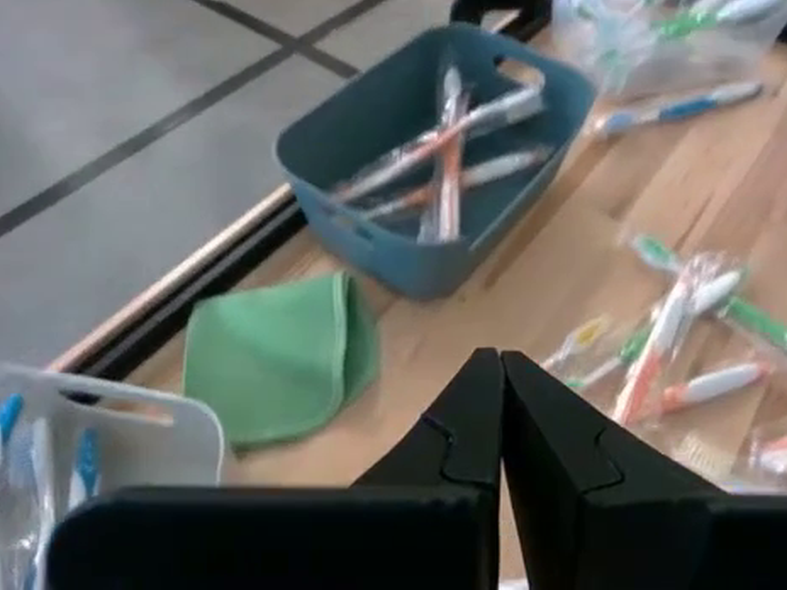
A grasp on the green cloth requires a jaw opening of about eleven centimetres.
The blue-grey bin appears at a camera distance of forty-one centimetres.
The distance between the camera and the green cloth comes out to thirty-three centimetres.
